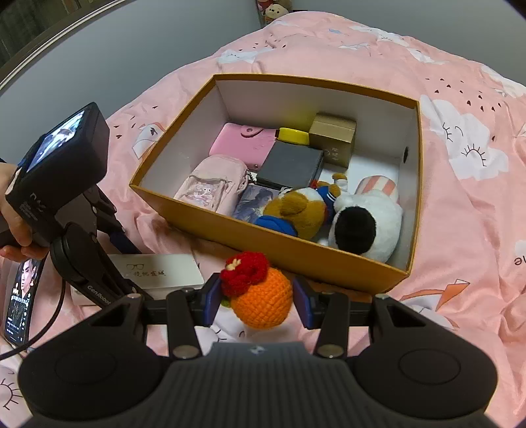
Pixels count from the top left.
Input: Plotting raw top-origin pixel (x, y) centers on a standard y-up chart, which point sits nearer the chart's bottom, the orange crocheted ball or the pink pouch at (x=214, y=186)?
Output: the pink pouch
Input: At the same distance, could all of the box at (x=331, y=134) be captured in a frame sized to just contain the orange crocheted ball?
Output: no
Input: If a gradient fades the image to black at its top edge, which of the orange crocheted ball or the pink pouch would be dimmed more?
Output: the pink pouch
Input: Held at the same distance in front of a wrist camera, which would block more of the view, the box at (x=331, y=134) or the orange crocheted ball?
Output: the box
